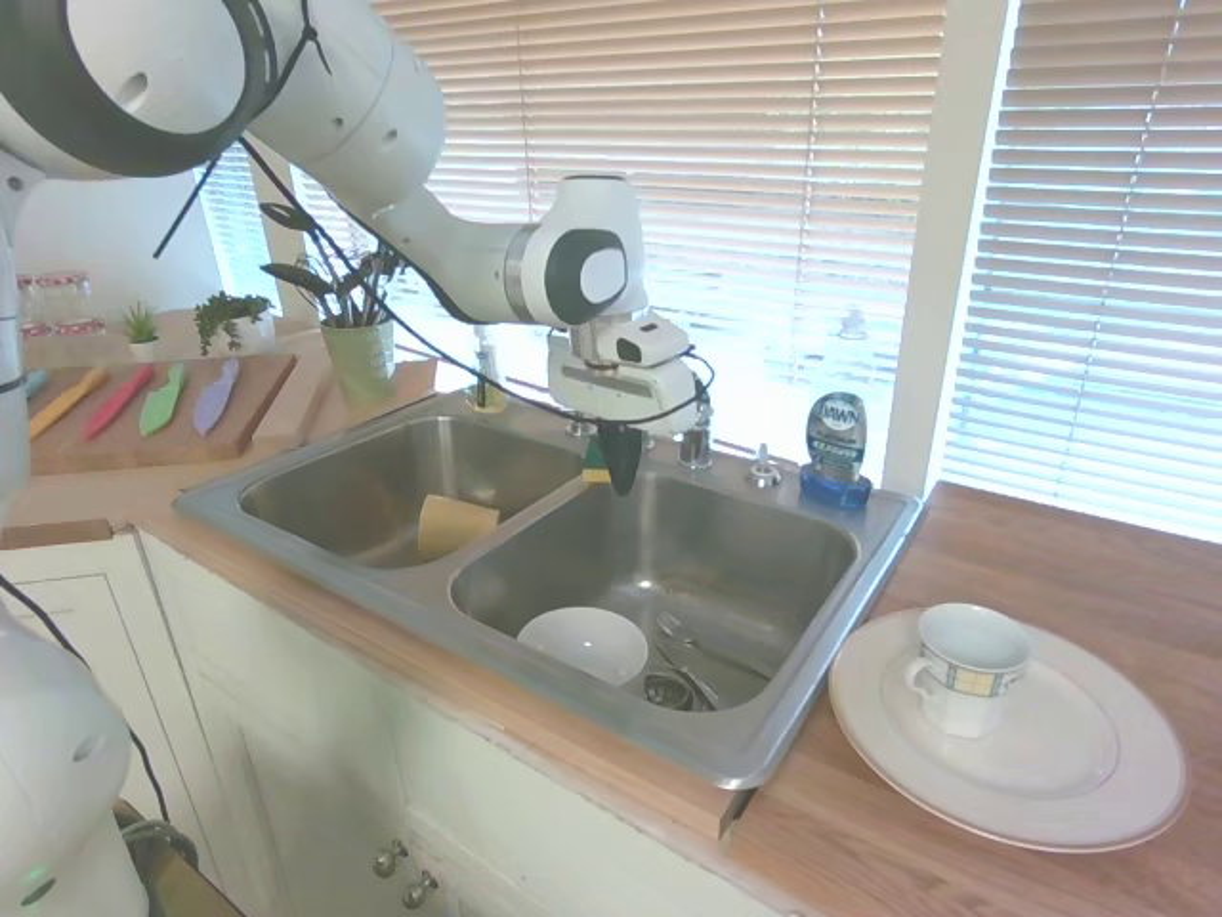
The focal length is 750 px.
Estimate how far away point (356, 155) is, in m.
0.463
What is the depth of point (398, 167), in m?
0.482
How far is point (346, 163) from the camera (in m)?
0.466
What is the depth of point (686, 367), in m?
0.749
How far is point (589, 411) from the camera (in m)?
0.831
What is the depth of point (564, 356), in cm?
82.8
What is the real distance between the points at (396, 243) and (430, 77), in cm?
17.7
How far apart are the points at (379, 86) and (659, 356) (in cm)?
35.4
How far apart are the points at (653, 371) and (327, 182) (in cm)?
34.3
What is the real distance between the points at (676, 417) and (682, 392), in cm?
2.5
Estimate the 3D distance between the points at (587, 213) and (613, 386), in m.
0.187
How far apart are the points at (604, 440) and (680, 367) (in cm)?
14.1
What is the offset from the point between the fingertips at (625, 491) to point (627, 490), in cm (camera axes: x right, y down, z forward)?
0.2, -0.3, -1.1
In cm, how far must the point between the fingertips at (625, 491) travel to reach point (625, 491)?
1.2
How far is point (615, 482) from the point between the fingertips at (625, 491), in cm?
2.1
